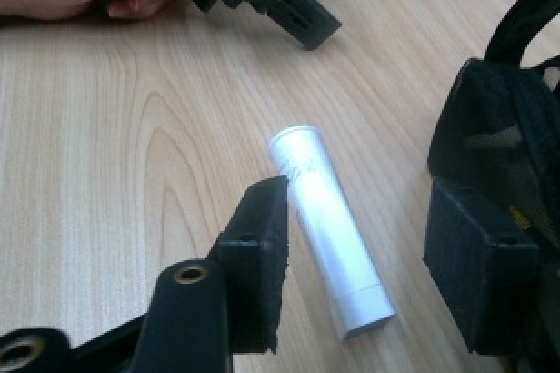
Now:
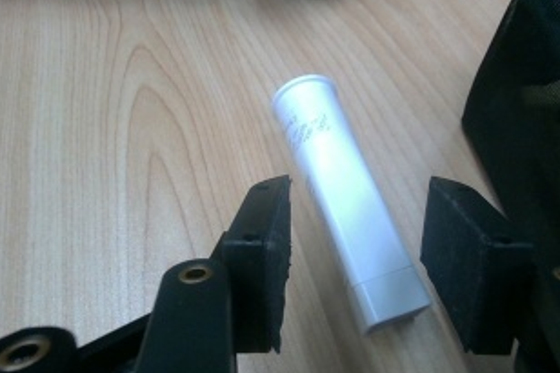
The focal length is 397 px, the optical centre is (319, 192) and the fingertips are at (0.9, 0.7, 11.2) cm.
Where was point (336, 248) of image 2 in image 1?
[319, 269]
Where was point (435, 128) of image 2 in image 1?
[406, 167]
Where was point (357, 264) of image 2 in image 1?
[336, 282]
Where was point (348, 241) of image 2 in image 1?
[329, 262]
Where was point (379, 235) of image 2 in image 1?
[354, 258]
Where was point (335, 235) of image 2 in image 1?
[319, 258]
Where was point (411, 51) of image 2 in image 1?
[387, 99]
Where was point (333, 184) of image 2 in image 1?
[318, 216]
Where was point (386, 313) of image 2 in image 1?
[360, 322]
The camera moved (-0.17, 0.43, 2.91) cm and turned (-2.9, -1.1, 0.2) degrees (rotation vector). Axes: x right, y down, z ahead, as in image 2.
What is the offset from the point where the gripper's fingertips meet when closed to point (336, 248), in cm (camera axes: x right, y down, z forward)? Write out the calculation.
In image 1: (319, 269)
Lens distortion: small
Corrected for the turn = (319, 269) rotated by (2.9, 1.1, -0.2) degrees = (327, 248)
Disparity in x = 327 - 336 = -9 px, too small to triangulate
Depth by eye ≈ 12.0 cm
Right of the camera = (x - centre x) × depth / focal length = (336 - 319) × 12.0 / 397 = 0.5 cm
Down from the camera = (y - centre y) × depth / focal length = (248 - 192) × 12.0 / 397 = 1.7 cm
Offset = (right, down, depth) - fingertips = (0.5, 1.7, 12.0) - (0.9, 0.7, 11.2) = (-0.4, 1.0, 0.8) cm
Between the fingers? maybe
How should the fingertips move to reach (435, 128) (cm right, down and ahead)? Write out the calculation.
In image 1: (406, 167)
Lens distortion: small
Corrected for the turn = (406, 167) rotated by (2.9, 1.1, -0.2) degrees = (414, 146)
Disparity in x = 414 - 435 = -21 px
Pixels from centre = 414 - 319 = 95 px
Depth = (focal length × move right - pixels from centre × move ahead) / disparity = (397 × (-0.17) - 95 × 2.91) / (-21) = (-67.49 - 276.45) / (-21) = -343.94 / (-21) = 16.4 cm
Right of the camera = (x - centre x) × depth / focal length = (435 - 319) × 16.4 / 397 = 4.8 cm
Down from the camera = (y - centre y) × depth / focal length = (128 - 192) × 16.4 / 397 = -2.6 cm
Offset = (right, down, depth) - fingertips = (4.8, -2.6, 16.4) - (0.9, 0.7, 11.2) = (3.9, -3.3, 5.2) cm
Between the fingers? no
